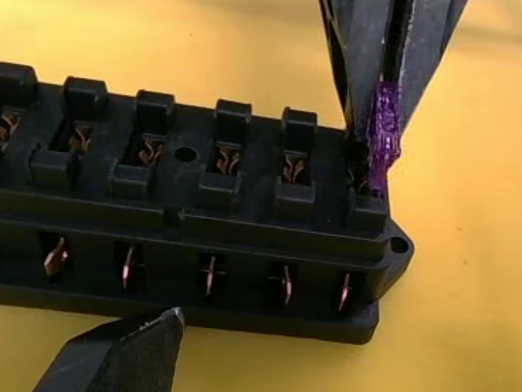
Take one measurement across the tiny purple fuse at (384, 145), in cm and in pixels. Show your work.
Physical size ≈ 2.1 cm
Endpoints: (384, 83), (384, 192)
Size in pixels = 192 - 83 = 109 px
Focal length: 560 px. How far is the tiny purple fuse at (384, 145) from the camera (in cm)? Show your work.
Depth = focal length × physical size / size in pixels = 560 × 2.1 / 109 = 10.8 cm
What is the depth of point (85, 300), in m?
0.116
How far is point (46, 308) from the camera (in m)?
0.119
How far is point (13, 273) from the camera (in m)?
0.115
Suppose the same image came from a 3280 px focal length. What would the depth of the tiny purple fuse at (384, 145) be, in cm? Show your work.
Depth = focal length × physical size / size in pixels = 3280 × 2.1 / 109 = 63.2 cm
